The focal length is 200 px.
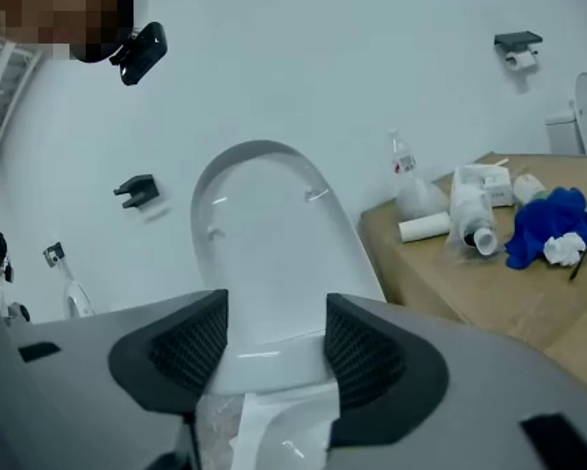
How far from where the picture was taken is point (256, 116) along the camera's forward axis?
2.018 feet

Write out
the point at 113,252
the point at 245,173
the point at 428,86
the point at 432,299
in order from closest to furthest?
the point at 432,299, the point at 245,173, the point at 428,86, the point at 113,252

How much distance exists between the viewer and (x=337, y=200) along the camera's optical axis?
425mm

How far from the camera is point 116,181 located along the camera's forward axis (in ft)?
2.488

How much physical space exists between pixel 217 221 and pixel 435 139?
28.86 inches

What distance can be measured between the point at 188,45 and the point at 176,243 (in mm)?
831

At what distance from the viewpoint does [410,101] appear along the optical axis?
54.5 cm

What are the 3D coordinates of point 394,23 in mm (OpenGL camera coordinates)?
(377, 715, -453)

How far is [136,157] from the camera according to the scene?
710 mm

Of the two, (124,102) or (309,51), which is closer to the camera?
(309,51)

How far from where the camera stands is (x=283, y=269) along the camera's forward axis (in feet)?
1.589

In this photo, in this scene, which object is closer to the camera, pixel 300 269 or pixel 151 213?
pixel 300 269

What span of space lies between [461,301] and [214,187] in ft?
1.688

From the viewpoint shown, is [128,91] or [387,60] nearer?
[387,60]

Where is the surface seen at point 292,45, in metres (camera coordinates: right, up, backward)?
(0.005, 0.640, -0.521)

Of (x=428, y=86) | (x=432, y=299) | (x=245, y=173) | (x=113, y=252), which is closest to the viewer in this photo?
(x=432, y=299)

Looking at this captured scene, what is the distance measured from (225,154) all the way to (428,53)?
2.540 ft

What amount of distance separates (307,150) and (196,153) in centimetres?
41.5

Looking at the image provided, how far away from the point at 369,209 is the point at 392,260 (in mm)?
300

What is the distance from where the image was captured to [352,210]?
0.679 m

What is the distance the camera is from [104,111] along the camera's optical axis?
65.1 centimetres

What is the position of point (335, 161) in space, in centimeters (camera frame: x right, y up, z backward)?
(14.1, 23.7, -63.6)

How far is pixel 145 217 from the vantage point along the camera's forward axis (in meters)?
0.792
